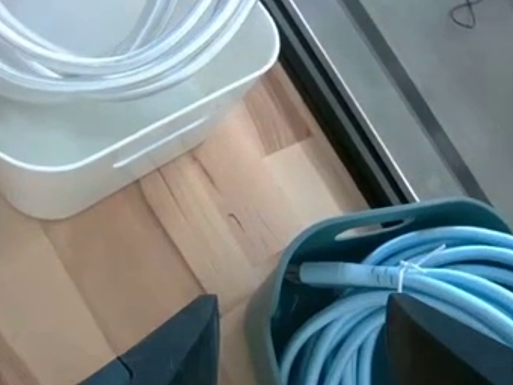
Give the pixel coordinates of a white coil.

<89, 23>

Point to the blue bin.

<307, 295>

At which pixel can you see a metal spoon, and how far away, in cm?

I don't see a metal spoon.

